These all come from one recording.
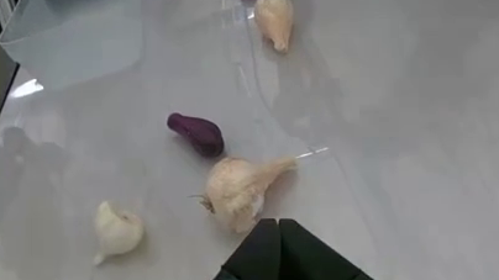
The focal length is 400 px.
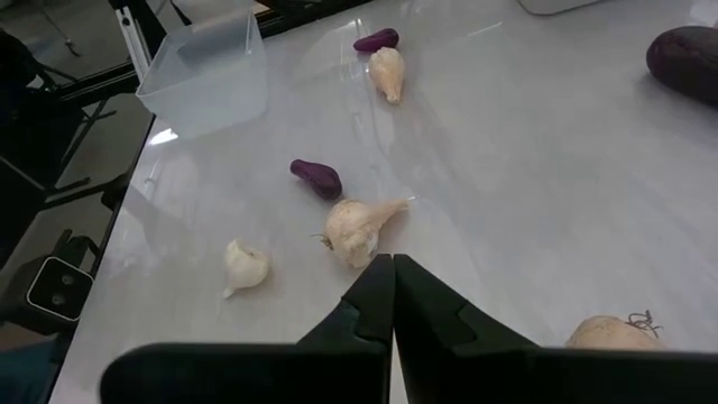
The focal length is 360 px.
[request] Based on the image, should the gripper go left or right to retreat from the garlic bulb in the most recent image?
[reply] Right.
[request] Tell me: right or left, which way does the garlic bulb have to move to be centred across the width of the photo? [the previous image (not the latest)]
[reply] Right.
